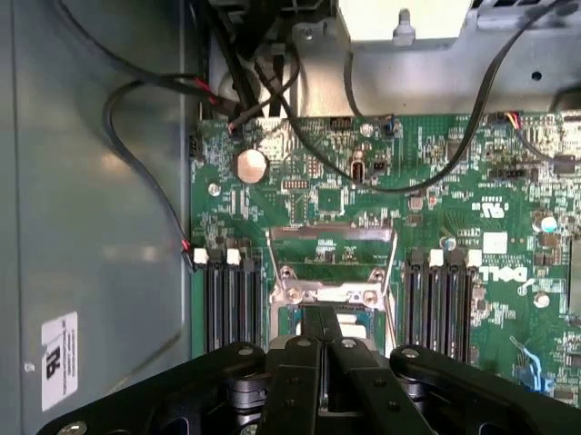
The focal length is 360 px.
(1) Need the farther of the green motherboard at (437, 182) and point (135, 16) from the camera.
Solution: the green motherboard at (437, 182)
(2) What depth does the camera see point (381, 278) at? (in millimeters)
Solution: 215 millimeters
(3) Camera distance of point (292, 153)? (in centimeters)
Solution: 22.1 centimeters
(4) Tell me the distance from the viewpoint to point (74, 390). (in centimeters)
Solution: 13.2 centimeters
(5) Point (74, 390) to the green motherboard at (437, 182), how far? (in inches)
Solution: 8.0 inches
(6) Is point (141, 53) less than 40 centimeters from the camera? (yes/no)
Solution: yes
